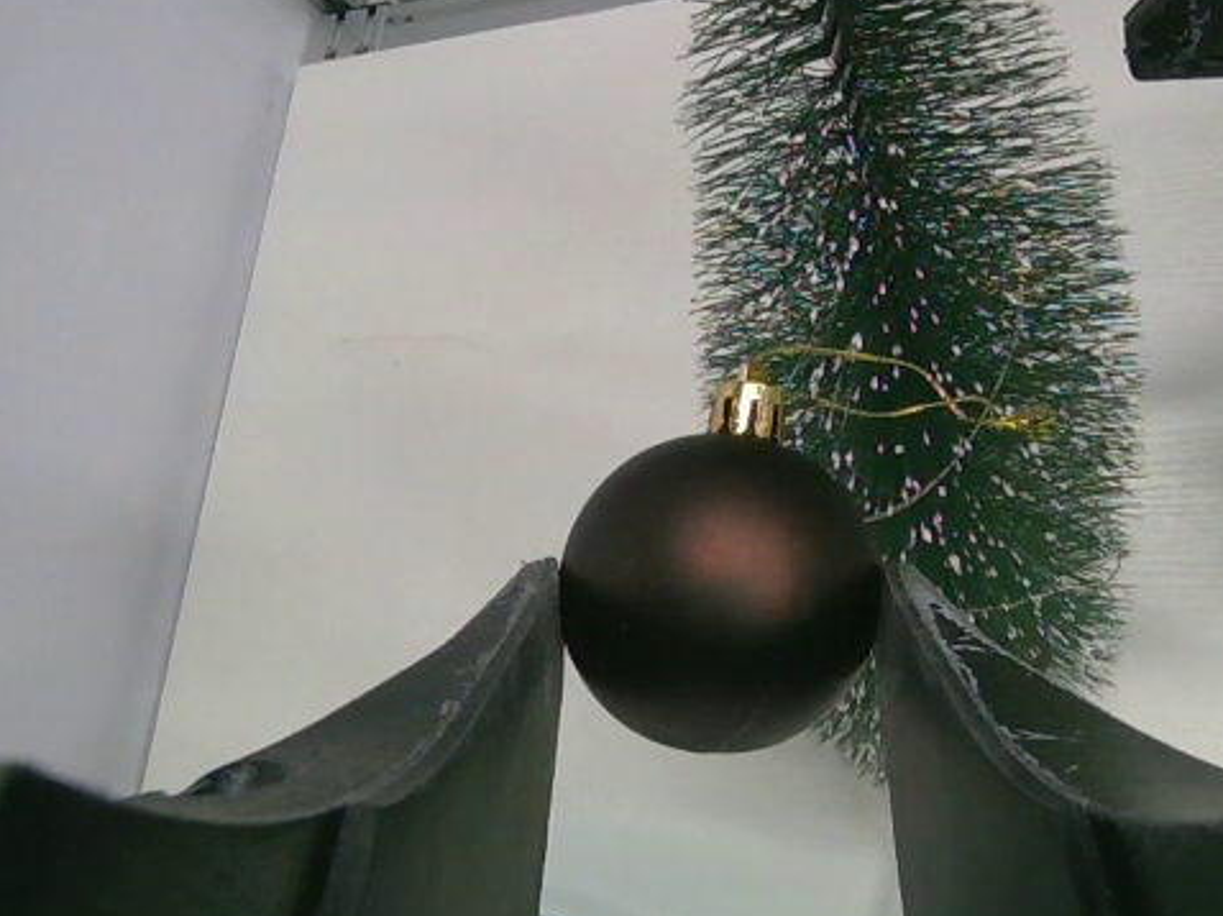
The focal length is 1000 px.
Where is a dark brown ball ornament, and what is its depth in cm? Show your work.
Location: (717, 564)
Opposite edges: (591, 691), (845, 496)
Size in the image = √((845 - 591)² + (691 - 496)²) = 320 px
Physical size ≈ 4.5 cm
Distance = focal length · physical size / size in the image = 1000 · 4.5 / 320 = 14.1 cm
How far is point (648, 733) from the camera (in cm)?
13.7
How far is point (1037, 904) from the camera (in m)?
0.067
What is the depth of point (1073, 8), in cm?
52.8
